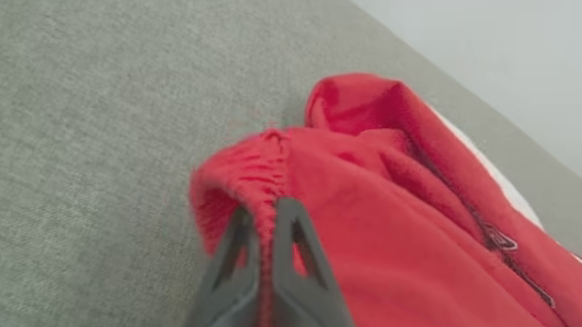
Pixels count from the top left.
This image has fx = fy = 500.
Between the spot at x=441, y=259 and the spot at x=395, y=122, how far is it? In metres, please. 0.084
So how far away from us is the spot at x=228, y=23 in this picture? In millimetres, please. 260
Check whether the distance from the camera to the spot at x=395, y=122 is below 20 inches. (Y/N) Y
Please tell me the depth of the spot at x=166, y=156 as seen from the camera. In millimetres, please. 186
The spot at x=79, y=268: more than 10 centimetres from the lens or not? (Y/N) Y
